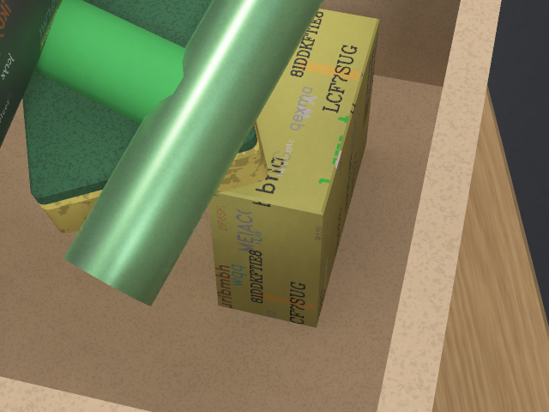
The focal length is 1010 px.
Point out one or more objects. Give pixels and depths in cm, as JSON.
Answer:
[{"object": "box", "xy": [304, 179], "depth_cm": 31.1}]

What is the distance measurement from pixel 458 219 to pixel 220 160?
0.100 meters

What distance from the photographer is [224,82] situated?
26.6 cm

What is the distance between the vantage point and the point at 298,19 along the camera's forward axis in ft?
0.899

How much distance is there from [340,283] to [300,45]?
0.089 metres

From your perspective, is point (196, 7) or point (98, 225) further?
point (196, 7)

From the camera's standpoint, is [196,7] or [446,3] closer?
[196,7]

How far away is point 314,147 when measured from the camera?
0.319 metres

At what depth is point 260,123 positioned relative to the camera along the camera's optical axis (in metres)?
0.325

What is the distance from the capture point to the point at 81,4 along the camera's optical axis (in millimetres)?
286

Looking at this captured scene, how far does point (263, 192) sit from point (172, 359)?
0.261ft

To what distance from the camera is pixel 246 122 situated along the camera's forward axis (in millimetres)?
272

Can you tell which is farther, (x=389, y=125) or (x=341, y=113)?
(x=389, y=125)

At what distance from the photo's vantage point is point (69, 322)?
361mm

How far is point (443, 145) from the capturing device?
0.632 feet

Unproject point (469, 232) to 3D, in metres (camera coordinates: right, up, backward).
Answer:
(0.075, -0.010, -0.388)

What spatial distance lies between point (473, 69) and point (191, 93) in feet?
0.287

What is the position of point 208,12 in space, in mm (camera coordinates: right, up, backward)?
(-18, 53, -275)
